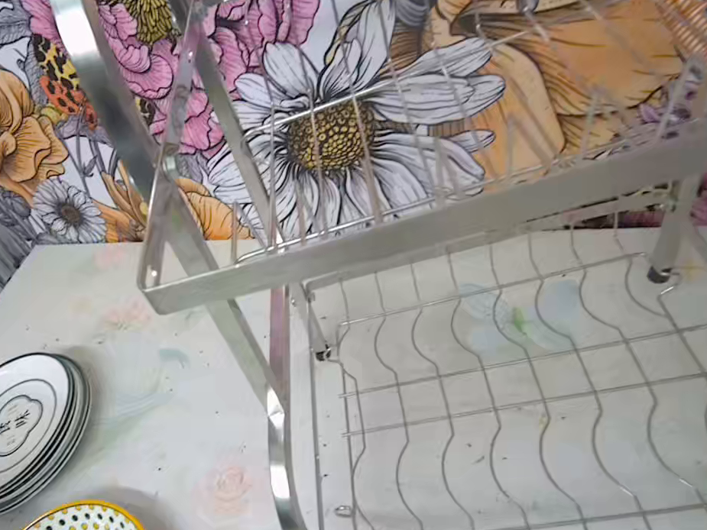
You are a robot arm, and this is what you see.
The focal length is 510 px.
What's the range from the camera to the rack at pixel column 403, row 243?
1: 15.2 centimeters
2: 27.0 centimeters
1
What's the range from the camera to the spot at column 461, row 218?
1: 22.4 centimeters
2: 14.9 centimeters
2
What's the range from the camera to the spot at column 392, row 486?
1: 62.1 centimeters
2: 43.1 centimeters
2
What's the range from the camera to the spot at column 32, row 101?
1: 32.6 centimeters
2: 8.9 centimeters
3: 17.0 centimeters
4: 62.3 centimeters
4
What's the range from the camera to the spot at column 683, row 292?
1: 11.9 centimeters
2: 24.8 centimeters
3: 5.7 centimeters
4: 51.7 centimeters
4
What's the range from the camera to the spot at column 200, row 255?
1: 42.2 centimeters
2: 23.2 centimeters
2
